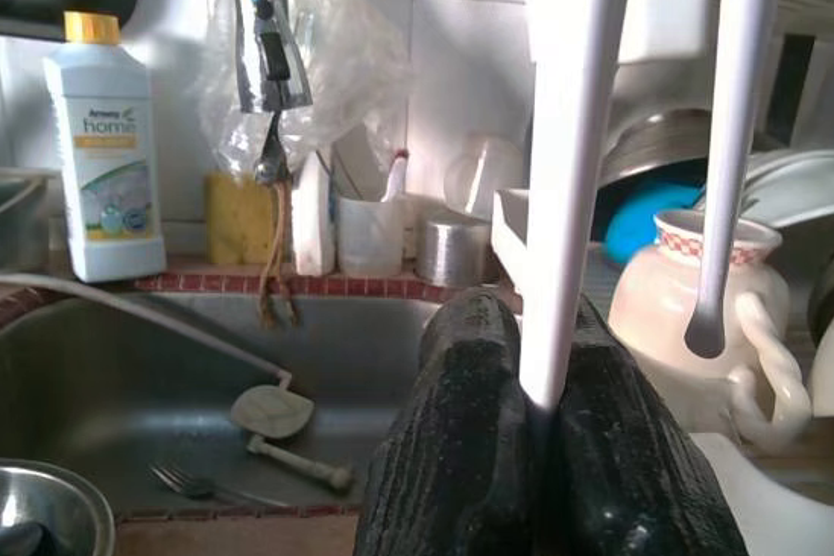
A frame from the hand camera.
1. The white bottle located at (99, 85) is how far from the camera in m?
0.514 m
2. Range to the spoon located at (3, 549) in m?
0.248 m
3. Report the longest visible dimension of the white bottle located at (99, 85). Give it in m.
0.229 m
